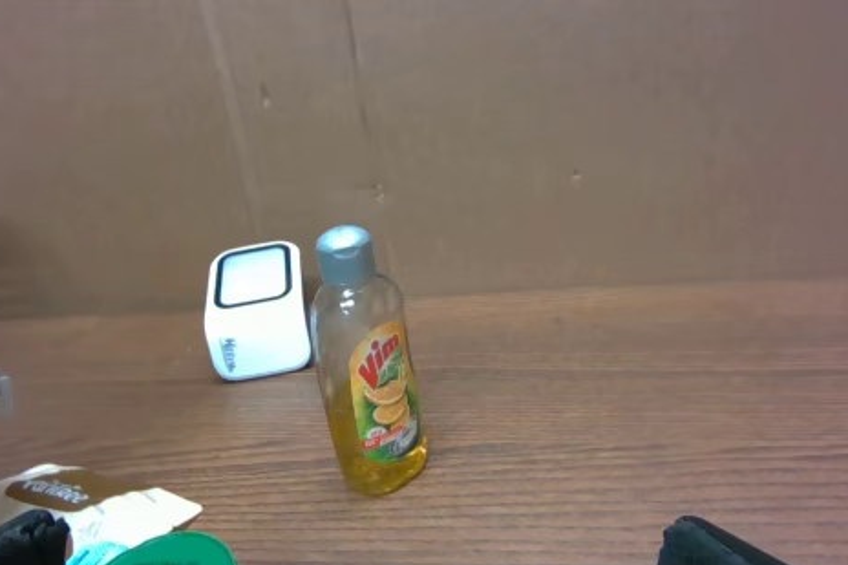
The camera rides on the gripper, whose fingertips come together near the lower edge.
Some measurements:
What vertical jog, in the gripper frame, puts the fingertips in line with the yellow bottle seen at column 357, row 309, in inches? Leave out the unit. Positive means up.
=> -2.3
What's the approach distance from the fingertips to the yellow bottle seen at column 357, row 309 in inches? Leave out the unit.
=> 9.1
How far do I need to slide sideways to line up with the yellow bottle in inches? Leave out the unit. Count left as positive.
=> 0.5
